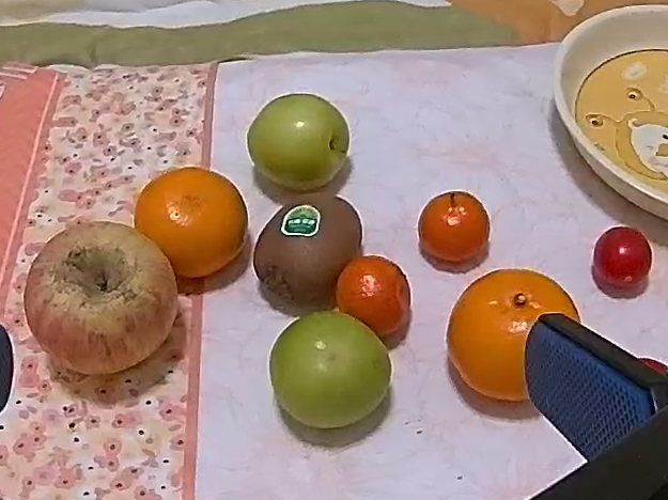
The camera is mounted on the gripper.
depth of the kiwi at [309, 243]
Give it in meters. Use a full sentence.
Along the camera's viewing axis, the kiwi at [309, 243] is 0.388 m out.
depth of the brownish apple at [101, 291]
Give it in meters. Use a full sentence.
Along the camera's viewing axis, the brownish apple at [101, 291] is 0.352 m out.
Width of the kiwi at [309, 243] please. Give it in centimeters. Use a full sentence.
The span of the kiwi at [309, 243] from edge to edge is 4.4 cm.
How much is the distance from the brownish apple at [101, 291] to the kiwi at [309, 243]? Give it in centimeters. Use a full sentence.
The estimated distance from the kiwi at [309, 243] to the brownish apple at [101, 291] is 10.4 cm.
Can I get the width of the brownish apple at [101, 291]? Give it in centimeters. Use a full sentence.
Width-wise, the brownish apple at [101, 291] comes in at 7.1 cm.
